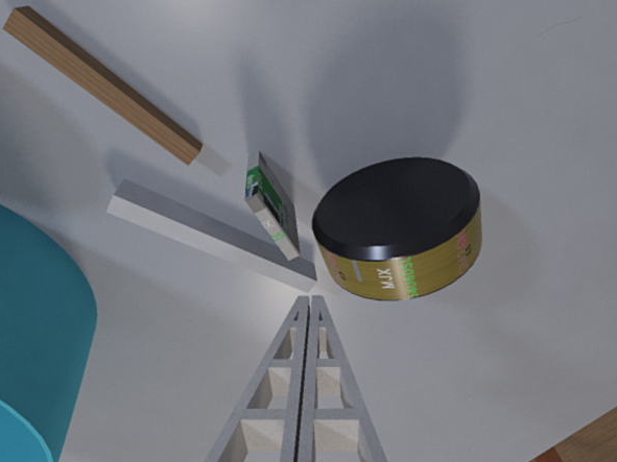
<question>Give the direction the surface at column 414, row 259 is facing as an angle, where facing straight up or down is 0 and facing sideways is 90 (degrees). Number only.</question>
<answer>4</answer>
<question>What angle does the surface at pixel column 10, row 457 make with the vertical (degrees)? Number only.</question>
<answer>7</answer>
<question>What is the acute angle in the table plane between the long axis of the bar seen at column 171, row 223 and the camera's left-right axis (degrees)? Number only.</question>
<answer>33</answer>
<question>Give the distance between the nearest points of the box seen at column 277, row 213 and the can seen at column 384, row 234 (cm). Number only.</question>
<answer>0.9</answer>
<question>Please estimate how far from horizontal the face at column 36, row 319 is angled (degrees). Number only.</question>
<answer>83</answer>
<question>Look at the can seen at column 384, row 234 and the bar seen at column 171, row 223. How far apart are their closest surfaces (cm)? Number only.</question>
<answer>3.1</answer>
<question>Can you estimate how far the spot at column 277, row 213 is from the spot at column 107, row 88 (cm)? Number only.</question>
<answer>9.4</answer>
